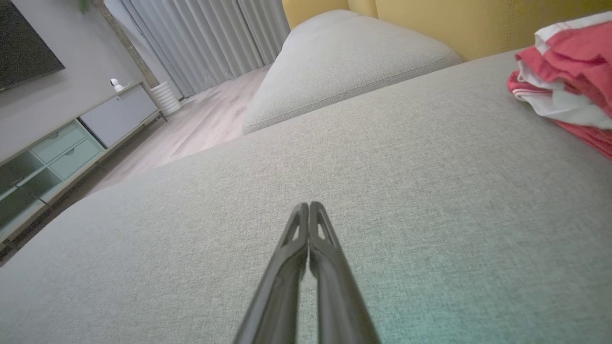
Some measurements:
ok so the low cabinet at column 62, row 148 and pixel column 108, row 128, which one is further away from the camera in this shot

pixel column 108, row 128

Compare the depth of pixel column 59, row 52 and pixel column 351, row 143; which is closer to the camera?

pixel column 351, row 143

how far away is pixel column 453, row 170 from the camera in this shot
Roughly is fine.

18 centimetres

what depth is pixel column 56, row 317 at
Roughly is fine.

22 centimetres

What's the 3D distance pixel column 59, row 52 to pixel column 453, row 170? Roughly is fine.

334 centimetres

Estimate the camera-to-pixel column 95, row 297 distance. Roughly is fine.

22 centimetres

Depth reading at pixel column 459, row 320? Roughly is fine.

12 centimetres

